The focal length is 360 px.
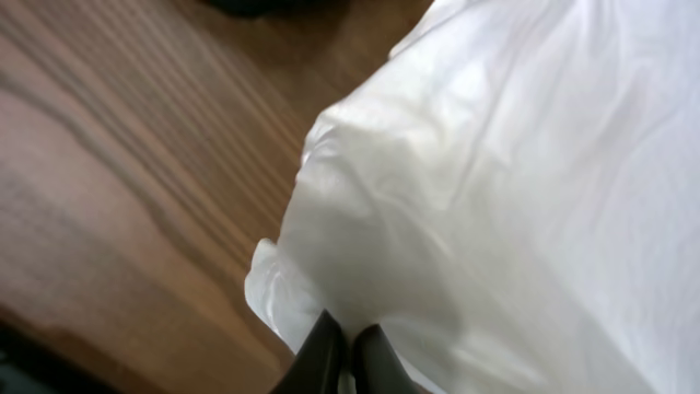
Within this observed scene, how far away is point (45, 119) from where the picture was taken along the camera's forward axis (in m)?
0.211

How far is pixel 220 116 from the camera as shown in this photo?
0.229m

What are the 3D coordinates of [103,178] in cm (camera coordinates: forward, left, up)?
(22.3, 15.7, 1.2)

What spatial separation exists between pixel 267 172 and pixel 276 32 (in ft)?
0.295

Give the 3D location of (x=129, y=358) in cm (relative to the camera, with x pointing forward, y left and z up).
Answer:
(24.9, 15.6, -11.4)

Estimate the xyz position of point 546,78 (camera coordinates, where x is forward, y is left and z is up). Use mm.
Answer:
(239, -133, 81)

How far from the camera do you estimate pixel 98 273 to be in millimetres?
234

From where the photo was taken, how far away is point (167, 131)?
225 mm

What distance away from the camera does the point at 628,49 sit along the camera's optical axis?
252 millimetres

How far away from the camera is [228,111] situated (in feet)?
0.752

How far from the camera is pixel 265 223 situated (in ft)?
0.812

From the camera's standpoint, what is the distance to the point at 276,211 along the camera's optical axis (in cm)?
24.7

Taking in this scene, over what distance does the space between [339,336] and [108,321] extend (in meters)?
0.237

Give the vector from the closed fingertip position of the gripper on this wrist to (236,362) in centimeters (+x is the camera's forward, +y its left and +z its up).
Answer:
(16.9, 8.4, -8.9)

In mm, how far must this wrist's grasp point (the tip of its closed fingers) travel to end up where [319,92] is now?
177

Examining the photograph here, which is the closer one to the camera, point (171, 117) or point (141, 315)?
point (171, 117)

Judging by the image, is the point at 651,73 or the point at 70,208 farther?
the point at 651,73

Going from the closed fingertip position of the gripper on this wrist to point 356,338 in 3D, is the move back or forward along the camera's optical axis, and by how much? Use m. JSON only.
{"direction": "back", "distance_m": 0.018}

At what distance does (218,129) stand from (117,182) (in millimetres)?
72

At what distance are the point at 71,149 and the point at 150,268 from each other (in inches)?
3.50

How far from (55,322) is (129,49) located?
18.6 centimetres

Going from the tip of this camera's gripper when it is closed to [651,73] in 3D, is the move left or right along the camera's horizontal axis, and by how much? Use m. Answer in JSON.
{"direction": "right", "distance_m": 0.220}

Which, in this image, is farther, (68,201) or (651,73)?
(651,73)

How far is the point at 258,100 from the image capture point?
0.231 meters

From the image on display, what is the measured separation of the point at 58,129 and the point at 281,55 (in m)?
0.143
